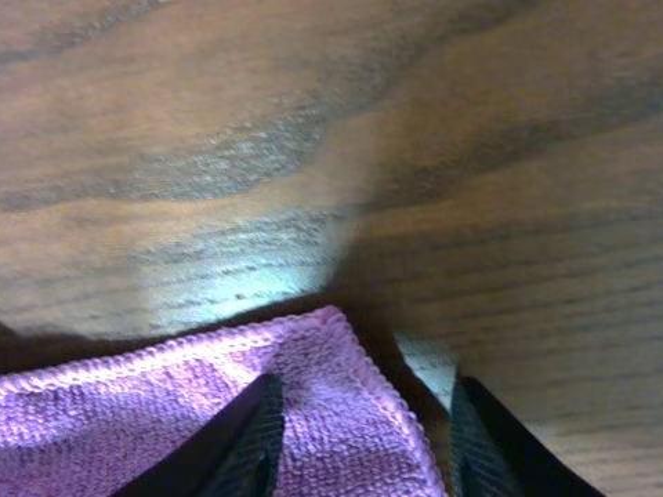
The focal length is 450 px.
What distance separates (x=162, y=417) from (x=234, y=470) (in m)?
0.05

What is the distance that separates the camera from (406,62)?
80mm

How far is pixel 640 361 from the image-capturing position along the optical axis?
0.08m

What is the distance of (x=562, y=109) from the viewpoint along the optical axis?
0.249 ft

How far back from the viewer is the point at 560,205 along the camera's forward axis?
0.08m

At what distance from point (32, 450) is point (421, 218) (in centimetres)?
10.9

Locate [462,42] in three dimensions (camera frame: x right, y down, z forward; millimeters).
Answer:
(23, -37, 77)

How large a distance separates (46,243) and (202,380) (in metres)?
0.05

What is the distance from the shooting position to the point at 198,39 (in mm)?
89

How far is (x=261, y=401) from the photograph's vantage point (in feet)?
0.27

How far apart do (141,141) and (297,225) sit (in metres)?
0.04

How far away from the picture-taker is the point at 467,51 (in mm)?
78

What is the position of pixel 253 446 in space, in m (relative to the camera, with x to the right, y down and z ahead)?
(-0.013, 0.032, 0.075)

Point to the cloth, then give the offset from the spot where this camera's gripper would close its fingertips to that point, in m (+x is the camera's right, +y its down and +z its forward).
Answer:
(136, 413), offset (-0.053, 0.004, 0.014)

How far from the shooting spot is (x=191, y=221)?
9.9cm

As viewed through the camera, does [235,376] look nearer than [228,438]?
No
